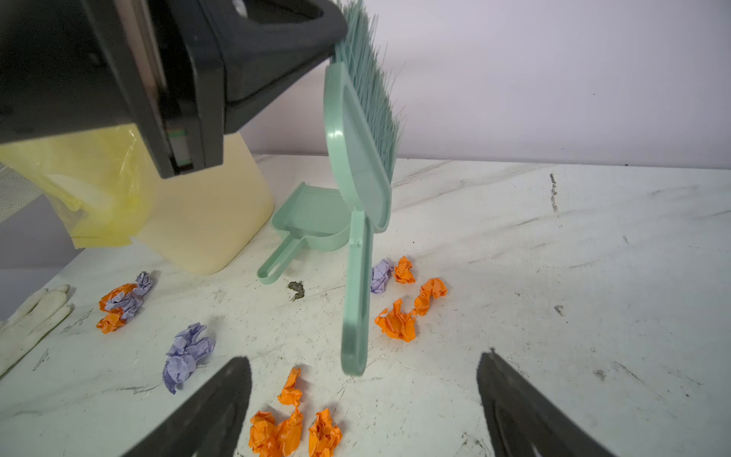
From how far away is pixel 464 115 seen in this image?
414 mm

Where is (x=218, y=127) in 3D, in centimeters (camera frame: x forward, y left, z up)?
(9.8, 5.5, 3.4)

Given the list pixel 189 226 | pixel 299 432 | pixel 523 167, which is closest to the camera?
pixel 299 432

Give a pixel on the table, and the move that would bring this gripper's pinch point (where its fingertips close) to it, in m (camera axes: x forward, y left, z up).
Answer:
(572, 256), offset (0.198, -0.242, 0.012)

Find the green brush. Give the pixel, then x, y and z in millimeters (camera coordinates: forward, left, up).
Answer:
(357, 165), at (136, 2, 27)

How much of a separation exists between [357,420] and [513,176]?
0.36 meters

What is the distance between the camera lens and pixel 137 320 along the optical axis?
382mm

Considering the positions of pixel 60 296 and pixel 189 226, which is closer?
pixel 189 226

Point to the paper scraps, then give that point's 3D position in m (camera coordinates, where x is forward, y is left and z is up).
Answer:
(396, 324), at (0.278, -0.038, -0.105)

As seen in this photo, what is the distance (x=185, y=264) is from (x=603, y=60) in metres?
0.60

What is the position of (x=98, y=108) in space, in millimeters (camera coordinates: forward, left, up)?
(72, 74, 30)

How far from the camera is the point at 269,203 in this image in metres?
0.45

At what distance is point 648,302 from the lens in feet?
0.81

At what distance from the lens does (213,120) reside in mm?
95

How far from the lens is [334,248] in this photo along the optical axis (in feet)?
1.23

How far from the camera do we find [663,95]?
31.1 centimetres

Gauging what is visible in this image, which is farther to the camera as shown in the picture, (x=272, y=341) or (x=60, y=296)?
(x=60, y=296)

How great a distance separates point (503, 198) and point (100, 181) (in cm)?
47.6

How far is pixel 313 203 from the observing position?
453 millimetres

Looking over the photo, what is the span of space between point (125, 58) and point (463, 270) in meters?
0.32
